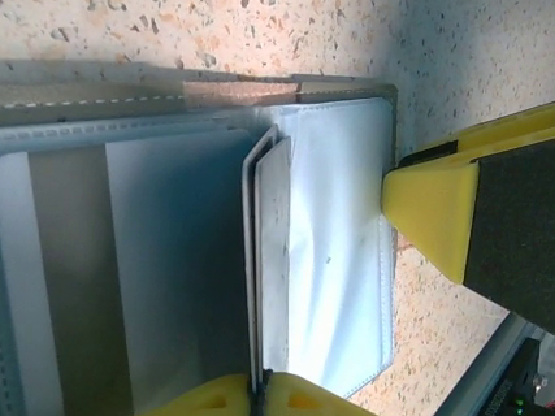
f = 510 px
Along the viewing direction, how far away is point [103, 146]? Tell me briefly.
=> It's roughly 0.092 meters from the lens.
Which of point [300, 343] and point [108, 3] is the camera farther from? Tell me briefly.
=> I'd go with point [300, 343].
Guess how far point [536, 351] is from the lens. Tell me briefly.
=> About 0.414 meters from the camera.
